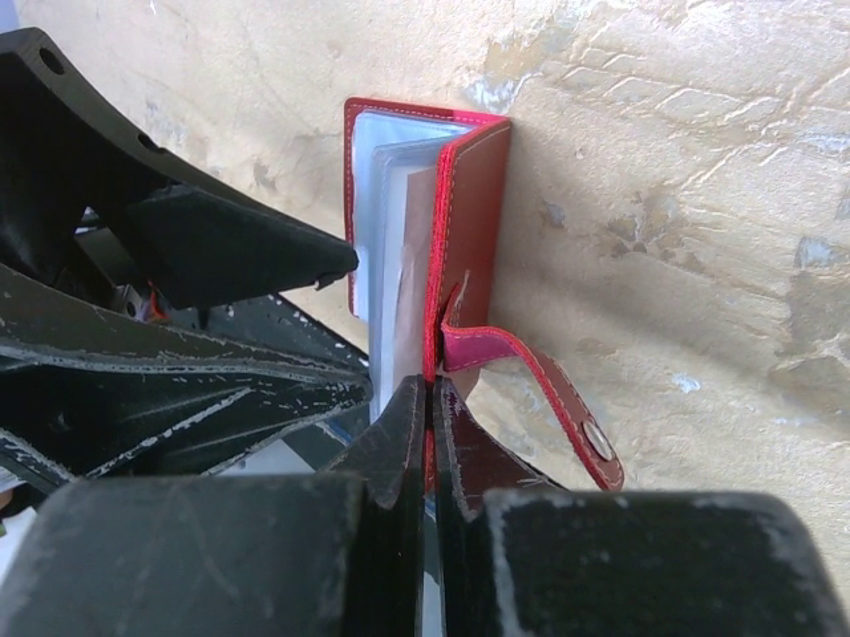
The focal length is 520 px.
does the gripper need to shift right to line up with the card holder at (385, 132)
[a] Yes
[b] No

b

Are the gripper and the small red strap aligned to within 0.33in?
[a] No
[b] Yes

a

